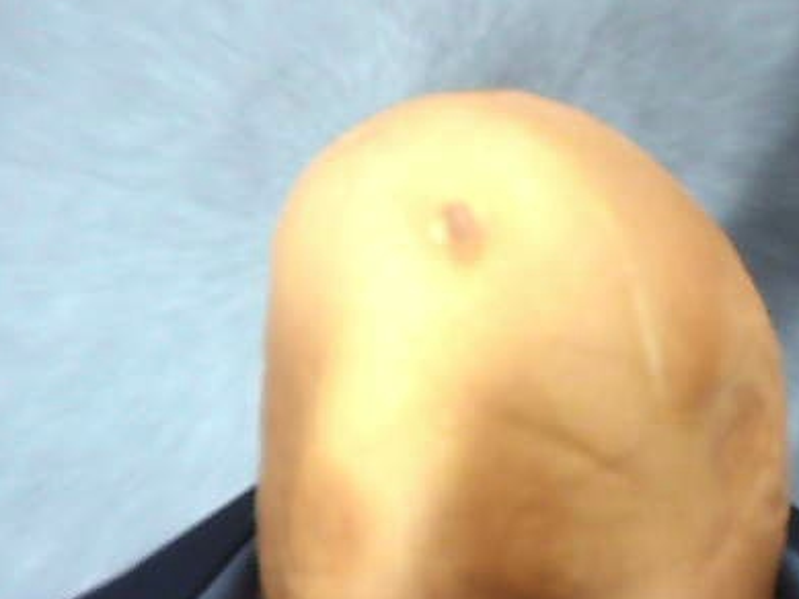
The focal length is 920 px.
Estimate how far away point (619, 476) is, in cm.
8.0
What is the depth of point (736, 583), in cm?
9.0
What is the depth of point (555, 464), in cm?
7.9
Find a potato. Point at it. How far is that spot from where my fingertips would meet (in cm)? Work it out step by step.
Where the fingertips would meet: pixel (523, 485), depth ≈ 13.4 cm
Potato: pixel (522, 505), depth ≈ 7.9 cm
Ahead = object depth − fingertip depth = 7.9 − 13.4 = -5.5 cm
Right of the fingertips ≈ 0.0 cm
Down from the fingertips ≈ -0.9 cm
Straight-line distance = √(ahead² + right² + down²) = √((-5.5)² + 0.0² + (-0.9)²) = 5.6 cm
